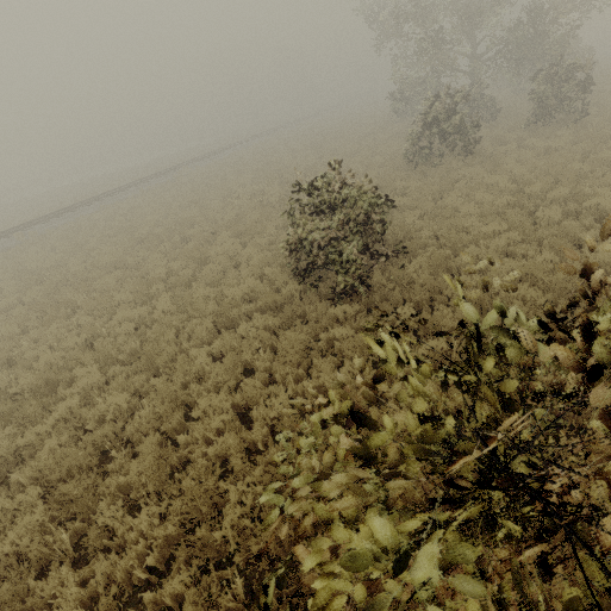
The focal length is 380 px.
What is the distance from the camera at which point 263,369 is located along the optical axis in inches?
299

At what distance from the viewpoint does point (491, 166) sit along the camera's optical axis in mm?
13866

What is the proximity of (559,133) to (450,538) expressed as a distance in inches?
785

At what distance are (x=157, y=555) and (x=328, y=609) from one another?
13.9ft

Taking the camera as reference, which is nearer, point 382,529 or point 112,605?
point 382,529

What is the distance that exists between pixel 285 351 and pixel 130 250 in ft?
34.8

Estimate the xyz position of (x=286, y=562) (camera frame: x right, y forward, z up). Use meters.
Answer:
(-0.12, 2.69, -1.70)

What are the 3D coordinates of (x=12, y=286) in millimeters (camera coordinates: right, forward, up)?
(-11447, 15657, 820)

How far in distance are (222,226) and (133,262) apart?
363 centimetres

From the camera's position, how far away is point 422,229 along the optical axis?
11.3 m

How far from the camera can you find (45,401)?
26.8 ft

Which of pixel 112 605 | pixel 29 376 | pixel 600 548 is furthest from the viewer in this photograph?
pixel 29 376

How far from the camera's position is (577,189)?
1029 cm

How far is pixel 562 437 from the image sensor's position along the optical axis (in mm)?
2299

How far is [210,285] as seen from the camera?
1160 cm

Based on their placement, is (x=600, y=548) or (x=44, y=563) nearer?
(x=600, y=548)

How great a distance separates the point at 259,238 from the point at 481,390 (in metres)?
12.1

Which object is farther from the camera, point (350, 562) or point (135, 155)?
point (135, 155)

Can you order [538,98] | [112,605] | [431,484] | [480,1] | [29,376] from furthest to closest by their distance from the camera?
1. [480,1]
2. [538,98]
3. [29,376]
4. [112,605]
5. [431,484]
